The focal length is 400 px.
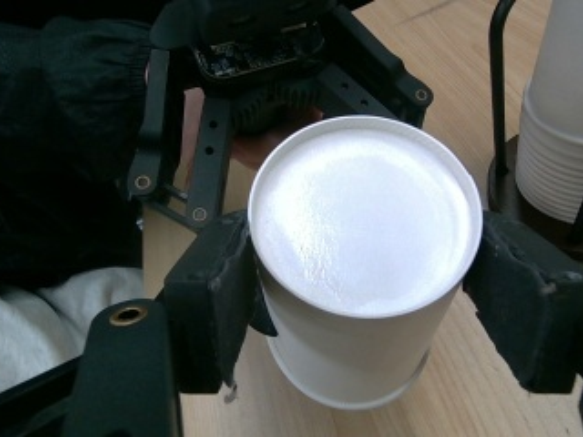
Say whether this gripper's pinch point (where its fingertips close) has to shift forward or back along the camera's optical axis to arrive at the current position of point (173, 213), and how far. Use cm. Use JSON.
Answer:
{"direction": "forward", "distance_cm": 3.2}

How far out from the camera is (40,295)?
1.120ft

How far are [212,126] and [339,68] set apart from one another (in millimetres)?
57

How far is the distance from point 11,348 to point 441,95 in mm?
357

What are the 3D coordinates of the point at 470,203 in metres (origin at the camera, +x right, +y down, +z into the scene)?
(0.040, -0.003, 0.085)

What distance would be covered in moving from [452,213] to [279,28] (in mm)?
105

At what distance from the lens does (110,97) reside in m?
0.240

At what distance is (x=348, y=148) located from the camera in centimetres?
9.7

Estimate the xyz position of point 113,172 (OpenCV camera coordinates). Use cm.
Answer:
(-11.9, -3.1, 27.8)

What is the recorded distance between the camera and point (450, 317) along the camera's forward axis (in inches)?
8.74

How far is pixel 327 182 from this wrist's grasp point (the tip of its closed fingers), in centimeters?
2.6

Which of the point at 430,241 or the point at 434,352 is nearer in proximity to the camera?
the point at 430,241

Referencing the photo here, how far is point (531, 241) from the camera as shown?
77 millimetres

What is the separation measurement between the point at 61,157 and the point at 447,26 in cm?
36.5

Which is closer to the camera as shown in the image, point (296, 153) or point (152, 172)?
point (296, 153)

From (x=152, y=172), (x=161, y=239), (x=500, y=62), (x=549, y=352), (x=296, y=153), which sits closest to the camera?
(x=549, y=352)

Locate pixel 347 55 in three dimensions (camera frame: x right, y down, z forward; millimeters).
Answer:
(23, -67, 162)

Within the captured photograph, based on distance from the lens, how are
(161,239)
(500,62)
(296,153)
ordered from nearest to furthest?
(296,153)
(500,62)
(161,239)

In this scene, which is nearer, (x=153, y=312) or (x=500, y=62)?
(x=153, y=312)

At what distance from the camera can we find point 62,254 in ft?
1.112

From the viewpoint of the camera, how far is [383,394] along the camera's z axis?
12.6 cm

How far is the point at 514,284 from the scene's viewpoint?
7.3cm

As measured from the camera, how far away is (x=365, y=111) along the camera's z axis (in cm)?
15.1

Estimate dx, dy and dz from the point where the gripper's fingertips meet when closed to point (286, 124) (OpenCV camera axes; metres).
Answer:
(-0.021, -0.049, 0.070)

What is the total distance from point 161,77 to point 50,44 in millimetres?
143

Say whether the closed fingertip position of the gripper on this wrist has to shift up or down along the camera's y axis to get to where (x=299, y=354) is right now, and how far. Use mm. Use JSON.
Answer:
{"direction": "down", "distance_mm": 30}

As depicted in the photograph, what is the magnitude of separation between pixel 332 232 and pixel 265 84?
0.089m
